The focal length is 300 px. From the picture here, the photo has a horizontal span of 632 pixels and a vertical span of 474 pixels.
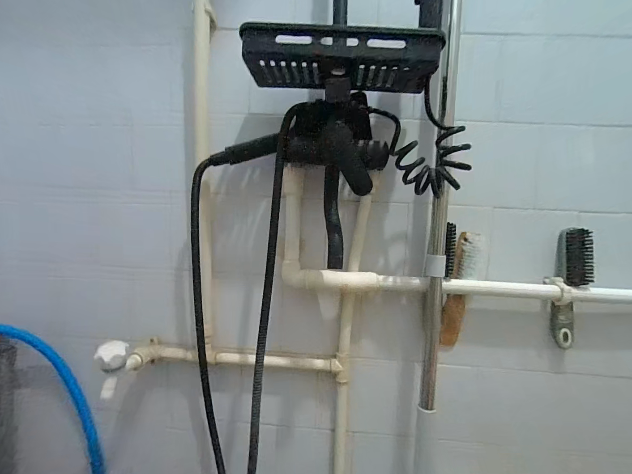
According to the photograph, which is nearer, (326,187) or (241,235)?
(326,187)

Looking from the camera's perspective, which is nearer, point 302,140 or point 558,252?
point 302,140

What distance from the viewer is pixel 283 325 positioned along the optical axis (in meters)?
0.58

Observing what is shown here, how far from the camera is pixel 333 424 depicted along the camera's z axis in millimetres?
577

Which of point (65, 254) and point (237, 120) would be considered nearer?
point (237, 120)

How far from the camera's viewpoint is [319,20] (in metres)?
0.54

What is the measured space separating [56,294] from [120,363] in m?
0.36

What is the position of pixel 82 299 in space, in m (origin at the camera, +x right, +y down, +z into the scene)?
(-0.561, 0.150, 0.719)

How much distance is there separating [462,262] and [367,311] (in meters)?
0.20

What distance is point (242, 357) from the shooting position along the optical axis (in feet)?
1.88

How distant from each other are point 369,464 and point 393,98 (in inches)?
27.48

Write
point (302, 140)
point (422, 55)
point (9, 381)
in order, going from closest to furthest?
point (422, 55), point (302, 140), point (9, 381)

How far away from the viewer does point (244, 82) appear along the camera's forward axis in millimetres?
543

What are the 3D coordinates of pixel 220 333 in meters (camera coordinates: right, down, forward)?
(-0.181, 0.185, 0.571)

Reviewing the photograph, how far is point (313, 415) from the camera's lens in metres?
0.59

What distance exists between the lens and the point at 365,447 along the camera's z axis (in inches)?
23.39

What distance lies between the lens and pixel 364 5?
46.9 centimetres

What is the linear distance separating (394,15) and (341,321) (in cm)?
51.3

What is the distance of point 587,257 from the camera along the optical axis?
1.690 ft

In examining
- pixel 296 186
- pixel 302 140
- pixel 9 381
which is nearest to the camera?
pixel 302 140

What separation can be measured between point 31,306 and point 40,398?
215 millimetres

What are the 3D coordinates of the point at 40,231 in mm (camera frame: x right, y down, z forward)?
(-611, -12, 664)

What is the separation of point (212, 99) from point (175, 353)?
479 millimetres
